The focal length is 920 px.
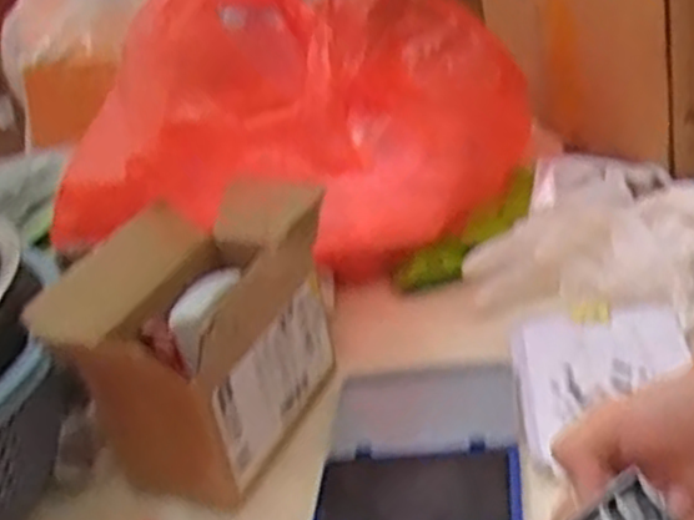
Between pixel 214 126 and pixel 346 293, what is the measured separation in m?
0.170

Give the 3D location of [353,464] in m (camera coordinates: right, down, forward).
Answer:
(0.004, 0.127, 0.570)

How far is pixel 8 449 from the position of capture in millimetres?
536

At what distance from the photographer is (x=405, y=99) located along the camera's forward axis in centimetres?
83.5

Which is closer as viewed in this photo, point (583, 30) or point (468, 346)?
point (468, 346)

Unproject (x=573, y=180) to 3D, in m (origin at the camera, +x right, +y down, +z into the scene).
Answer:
(0.194, -0.068, 0.783)

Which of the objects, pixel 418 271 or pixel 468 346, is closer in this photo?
pixel 468 346

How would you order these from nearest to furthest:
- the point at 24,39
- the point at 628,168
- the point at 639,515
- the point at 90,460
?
1. the point at 639,515
2. the point at 90,460
3. the point at 628,168
4. the point at 24,39

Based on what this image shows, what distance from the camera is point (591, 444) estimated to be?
45.2 centimetres

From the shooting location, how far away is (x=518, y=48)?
3.037 ft

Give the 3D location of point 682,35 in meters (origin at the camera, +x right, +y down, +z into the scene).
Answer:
(0.247, -0.166, 0.672)

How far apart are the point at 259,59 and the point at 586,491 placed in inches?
26.08

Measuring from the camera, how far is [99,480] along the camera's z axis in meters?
0.612

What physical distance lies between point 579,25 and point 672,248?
0.250 m

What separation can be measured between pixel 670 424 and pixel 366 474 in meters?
0.193

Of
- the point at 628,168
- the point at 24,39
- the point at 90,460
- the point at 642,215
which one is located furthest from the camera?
the point at 24,39

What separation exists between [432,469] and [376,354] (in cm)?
13.4

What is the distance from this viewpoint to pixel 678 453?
44.5 cm

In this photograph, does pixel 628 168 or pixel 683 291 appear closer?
pixel 683 291

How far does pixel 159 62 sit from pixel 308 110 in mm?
119

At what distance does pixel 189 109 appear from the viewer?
64.3cm

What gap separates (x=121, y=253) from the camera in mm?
606

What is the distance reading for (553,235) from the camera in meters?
0.699
